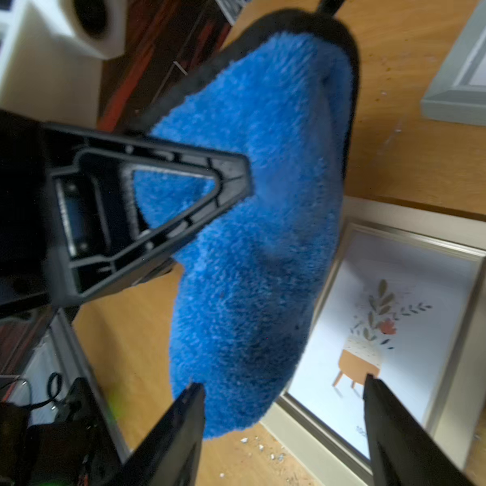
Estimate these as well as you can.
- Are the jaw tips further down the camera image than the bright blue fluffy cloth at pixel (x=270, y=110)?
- Yes.
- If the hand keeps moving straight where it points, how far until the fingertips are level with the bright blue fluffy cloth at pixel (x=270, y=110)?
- About 1.7 in, forward only.
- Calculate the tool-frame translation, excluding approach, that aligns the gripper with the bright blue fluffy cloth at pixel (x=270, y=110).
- Move the gripper 0.2 in to the left and 3.3 in up.
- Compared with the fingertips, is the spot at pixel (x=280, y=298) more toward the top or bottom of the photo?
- The spot at pixel (x=280, y=298) is nearer the top of the photo than the fingertips.
